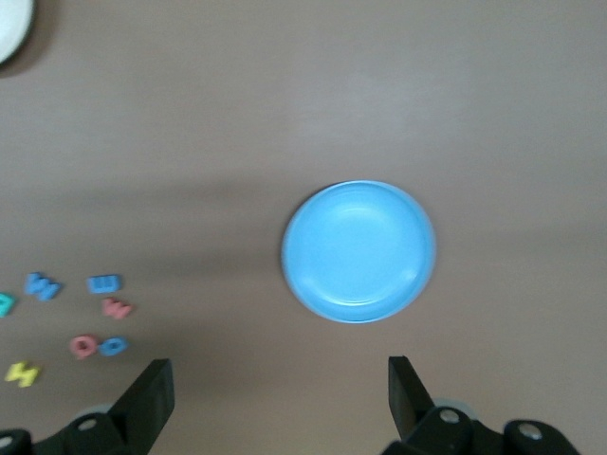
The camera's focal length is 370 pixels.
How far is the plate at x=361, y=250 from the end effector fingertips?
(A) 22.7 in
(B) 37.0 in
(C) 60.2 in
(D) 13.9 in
(D)

